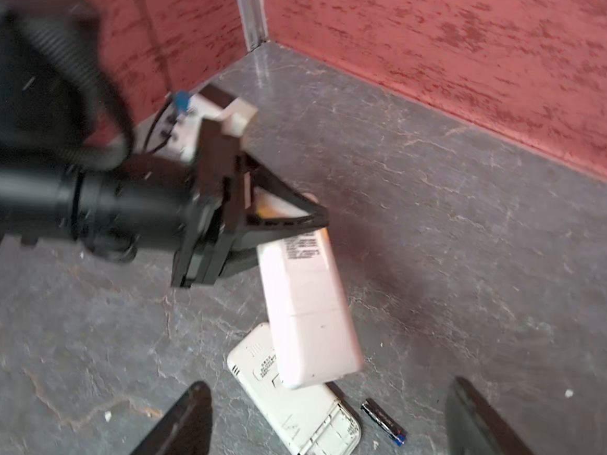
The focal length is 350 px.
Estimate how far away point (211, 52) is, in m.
0.705
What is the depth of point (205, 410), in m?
0.090
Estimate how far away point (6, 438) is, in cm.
31.1
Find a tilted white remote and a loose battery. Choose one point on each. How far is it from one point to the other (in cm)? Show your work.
Tilted white remote: pixel (309, 307), depth ≈ 21.8 cm
Loose battery: pixel (381, 421), depth ≈ 30.2 cm
Difference across the image ≈ 12.9 cm
Depth difference = 30.2 - 21.8 = 8.4 cm
Total distance = sqrt(difference across the image^2 + depth difference^2) = sqrt(12.9^2 + 8.4^2) = 15.4 cm
